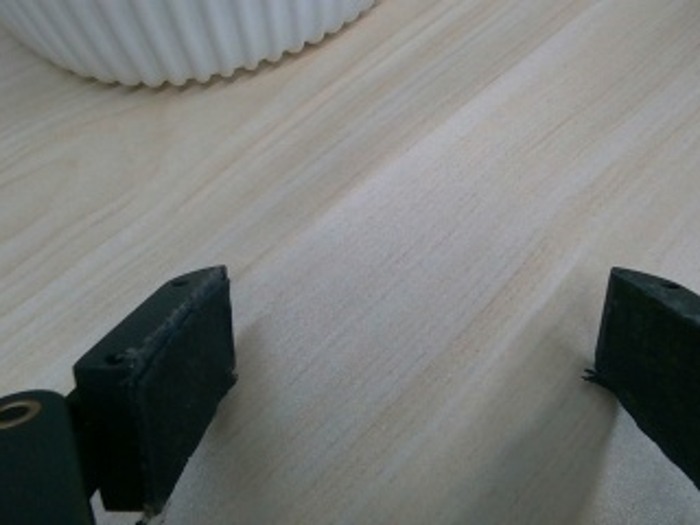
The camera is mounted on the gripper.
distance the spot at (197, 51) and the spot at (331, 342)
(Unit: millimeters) 88
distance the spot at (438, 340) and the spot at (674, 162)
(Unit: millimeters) 86
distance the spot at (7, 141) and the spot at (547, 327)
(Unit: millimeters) 155
